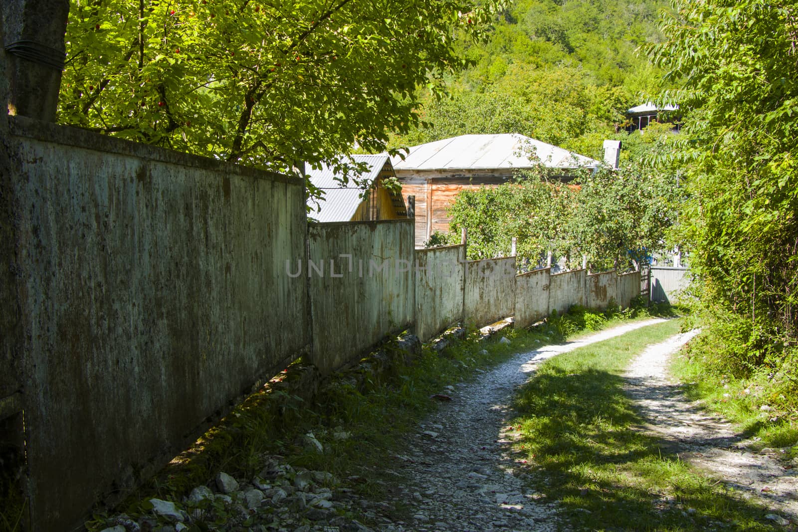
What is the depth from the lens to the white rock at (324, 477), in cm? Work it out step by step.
Edge pixels: (311, 476), (334, 478)
True size parallel to the image plane ≈ 15.3 cm
Size in pixels = √((334 - 311)² + (478 - 476)²) = 23 px
Focal length ≈ 620 px
Depth = focal length · true size / size in pixels = 620 · 15.3 / 23 = 412.4 cm
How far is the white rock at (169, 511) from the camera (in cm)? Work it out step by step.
Edge pixels: (150, 502), (183, 512)
True size parallel to the image plane ≈ 15.7 cm
Size in pixels = √((183 - 150)² + (512 - 502)²) = 34 px
Depth = focal length · true size / size in pixels = 620 · 15.7 / 34 = 286.3 cm
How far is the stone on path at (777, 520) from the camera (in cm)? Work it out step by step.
Edge pixels: (766, 514), (789, 524)
True size parallel to the image plane ≈ 16.4 cm
Size in pixels = √((789 - 766)² + (524 - 514)²) = 25 px
Depth = focal length · true size / size in pixels = 620 · 16.4 / 25 = 406.7 cm
